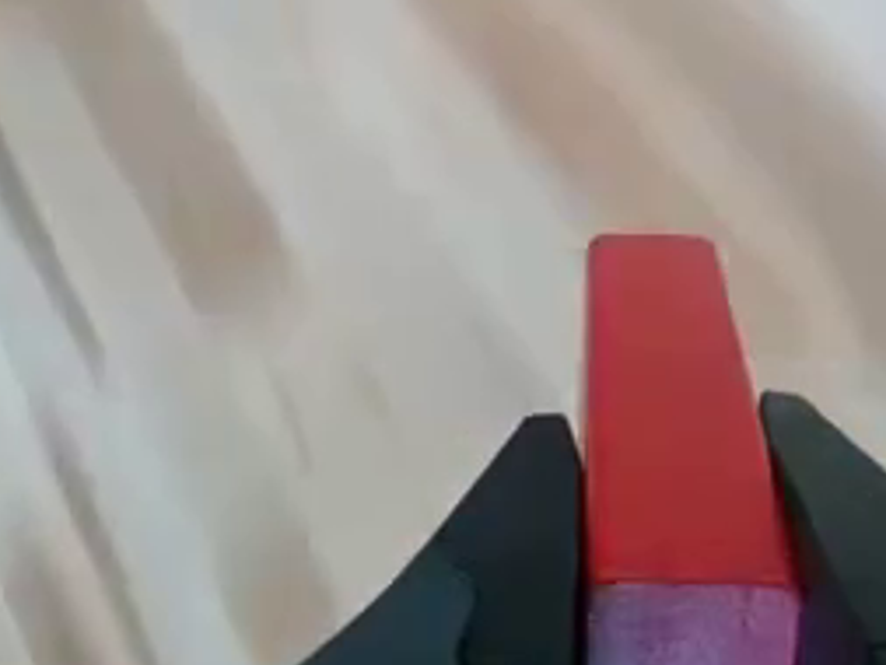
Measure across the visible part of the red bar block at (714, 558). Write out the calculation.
True size ≈ 1.4 cm
Edge pixels: (591, 557), (790, 560)
Size in the image = √((790 − 591)² + (560 − 557)²) = 199 px
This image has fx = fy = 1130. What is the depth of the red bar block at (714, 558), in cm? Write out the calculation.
Distance from the camera = focal length × true size ÷ size in the image = 1130 × 1.4 ÷ 199 = 7.9 cm
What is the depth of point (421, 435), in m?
0.37
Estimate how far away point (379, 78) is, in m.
0.42
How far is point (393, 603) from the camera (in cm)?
6.8
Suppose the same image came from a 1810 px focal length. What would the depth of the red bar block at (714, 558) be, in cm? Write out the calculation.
Distance from the camera = focal length × true size ÷ size in the image = 1810 × 1.4 ÷ 199 = 12.7 cm
